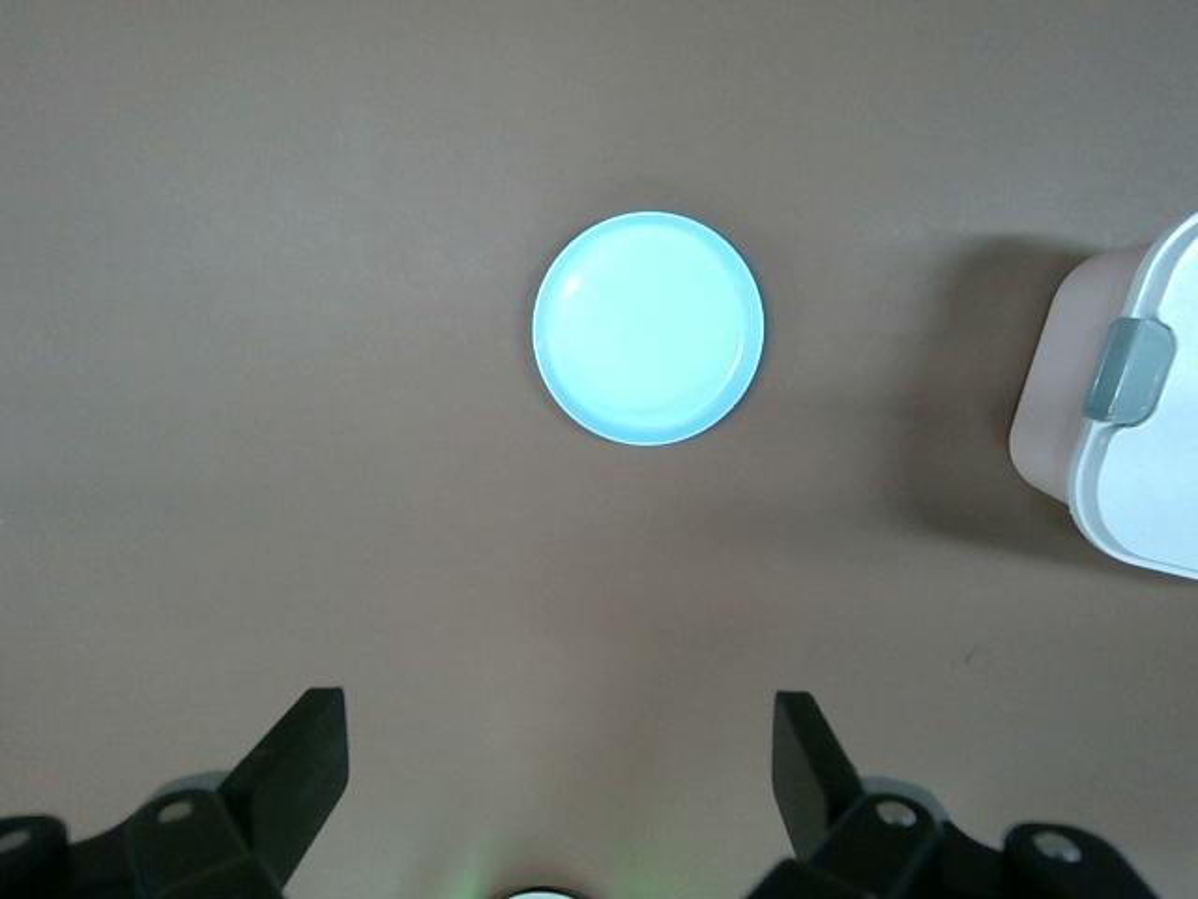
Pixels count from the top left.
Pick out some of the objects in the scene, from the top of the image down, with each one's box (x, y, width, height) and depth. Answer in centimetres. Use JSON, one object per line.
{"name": "light blue round plate", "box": [532, 212, 232, 234], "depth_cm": 59.5}
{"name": "white plastic lunch box", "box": [1009, 214, 189, 365], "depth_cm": 45.8}

